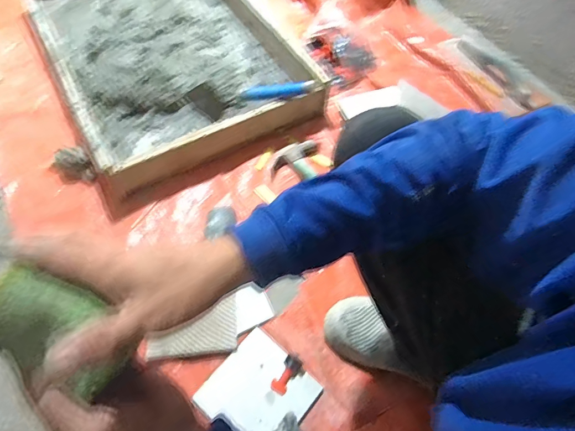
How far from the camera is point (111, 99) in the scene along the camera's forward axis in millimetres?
889

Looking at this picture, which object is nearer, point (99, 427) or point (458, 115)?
point (99, 427)

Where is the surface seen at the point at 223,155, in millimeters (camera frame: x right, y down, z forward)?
(-147, -139, 890)

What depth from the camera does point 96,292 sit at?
10.06 inches

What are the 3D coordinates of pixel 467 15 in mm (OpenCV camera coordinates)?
(533, -591, 1135)

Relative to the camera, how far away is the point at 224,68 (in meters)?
0.981

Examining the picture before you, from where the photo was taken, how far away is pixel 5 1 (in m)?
1.115

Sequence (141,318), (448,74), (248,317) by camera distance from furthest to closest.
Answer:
(448,74) > (248,317) > (141,318)

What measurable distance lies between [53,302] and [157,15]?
41.32 inches

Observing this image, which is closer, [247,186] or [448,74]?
[247,186]

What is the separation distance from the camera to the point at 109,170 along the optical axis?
0.725 metres

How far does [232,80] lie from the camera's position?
96.6 centimetres

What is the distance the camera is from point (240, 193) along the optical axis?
833 mm

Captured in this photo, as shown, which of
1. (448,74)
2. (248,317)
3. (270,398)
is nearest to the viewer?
(270,398)

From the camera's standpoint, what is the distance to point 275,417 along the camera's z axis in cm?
60.1

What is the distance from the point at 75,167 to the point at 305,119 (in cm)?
50.7

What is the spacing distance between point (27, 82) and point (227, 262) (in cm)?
97.3

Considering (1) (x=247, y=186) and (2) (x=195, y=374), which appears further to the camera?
(1) (x=247, y=186)

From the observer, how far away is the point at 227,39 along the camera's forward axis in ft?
3.425

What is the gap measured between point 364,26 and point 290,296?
857 mm

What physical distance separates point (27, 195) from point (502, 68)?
1.190m

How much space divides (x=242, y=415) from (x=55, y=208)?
53.9 cm

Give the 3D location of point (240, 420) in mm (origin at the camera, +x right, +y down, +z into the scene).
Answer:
(-72, 316, 592)
